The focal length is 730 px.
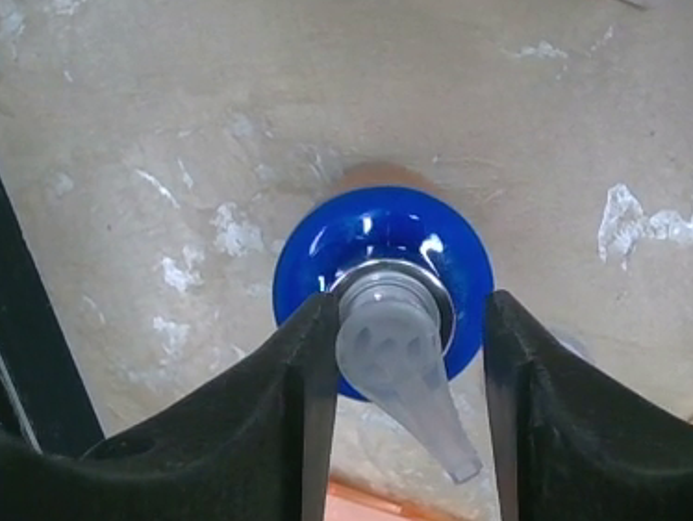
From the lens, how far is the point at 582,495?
6.2cm

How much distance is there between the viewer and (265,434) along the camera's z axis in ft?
0.276

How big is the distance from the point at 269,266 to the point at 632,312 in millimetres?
161

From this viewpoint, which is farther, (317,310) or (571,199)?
(571,199)

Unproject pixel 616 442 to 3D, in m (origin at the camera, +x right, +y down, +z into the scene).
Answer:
(0.028, 0.019, 0.073)

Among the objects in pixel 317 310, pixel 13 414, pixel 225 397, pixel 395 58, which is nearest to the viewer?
pixel 225 397

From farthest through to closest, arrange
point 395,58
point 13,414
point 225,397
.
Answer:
point 13,414 → point 395,58 → point 225,397

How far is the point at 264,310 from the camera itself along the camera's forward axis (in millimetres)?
323

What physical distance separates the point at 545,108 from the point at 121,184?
183 mm

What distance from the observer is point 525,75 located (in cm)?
29.8

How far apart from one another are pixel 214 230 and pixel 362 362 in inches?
7.60

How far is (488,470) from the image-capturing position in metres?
0.329

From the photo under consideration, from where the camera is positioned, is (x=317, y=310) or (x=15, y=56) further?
(x=15, y=56)

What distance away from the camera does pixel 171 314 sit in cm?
32.7

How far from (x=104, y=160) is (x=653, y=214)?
0.236 m

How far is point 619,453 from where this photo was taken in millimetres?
68

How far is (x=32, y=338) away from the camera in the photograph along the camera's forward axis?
334 millimetres

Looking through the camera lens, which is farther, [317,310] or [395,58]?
[395,58]

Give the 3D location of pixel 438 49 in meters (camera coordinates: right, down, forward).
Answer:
(0.038, -0.088, 0.299)

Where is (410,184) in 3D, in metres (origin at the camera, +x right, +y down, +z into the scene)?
(0.028, -0.033, 0.309)

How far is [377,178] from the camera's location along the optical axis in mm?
310
